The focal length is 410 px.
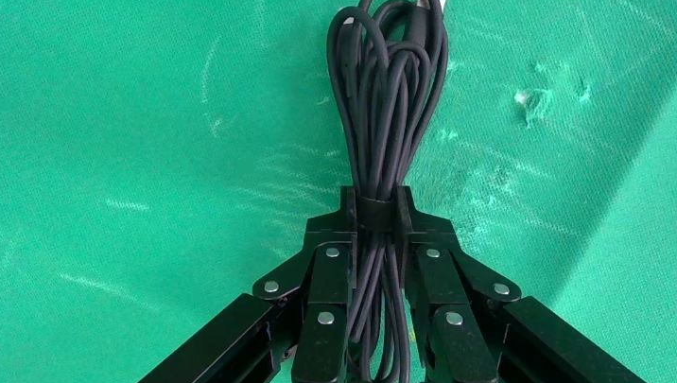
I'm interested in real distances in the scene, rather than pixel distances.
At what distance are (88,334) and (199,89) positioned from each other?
13.4cm

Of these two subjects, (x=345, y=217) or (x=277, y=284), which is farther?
(x=345, y=217)

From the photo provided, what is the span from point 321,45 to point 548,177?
12.6 centimetres

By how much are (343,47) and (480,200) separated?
0.098 m

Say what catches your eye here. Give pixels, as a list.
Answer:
- data cable [389,85]

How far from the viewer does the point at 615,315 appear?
0.676ft

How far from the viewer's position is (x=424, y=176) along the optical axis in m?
0.198

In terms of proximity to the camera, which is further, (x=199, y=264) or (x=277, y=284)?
(x=199, y=264)

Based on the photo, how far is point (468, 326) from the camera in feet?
0.293

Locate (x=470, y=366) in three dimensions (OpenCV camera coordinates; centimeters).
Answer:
(2.6, 3.4, 7.9)

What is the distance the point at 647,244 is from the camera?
0.657ft

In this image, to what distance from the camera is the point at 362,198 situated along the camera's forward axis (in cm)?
15.9

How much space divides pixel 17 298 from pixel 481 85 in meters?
0.248

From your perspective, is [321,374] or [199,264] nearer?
[321,374]

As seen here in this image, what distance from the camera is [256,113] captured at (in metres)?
0.191

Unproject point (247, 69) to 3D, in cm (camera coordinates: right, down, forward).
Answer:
(-4.1, -5.5, 18.8)

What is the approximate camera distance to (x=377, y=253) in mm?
160

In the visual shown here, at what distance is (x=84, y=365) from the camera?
0.692ft
